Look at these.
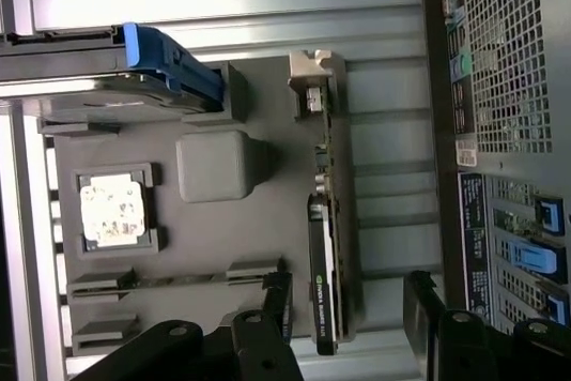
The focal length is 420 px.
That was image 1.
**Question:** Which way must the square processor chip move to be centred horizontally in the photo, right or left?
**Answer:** right

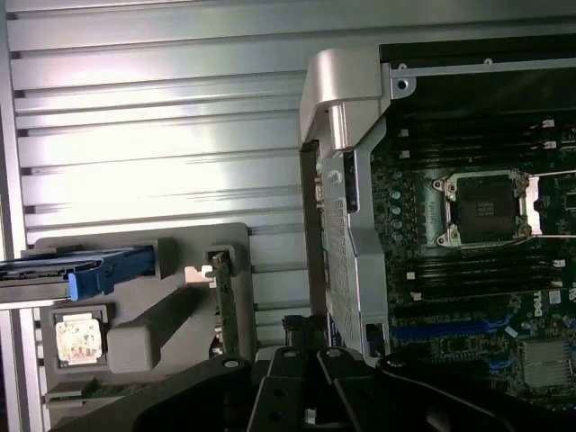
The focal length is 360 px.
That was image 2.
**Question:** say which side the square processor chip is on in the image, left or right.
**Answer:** right

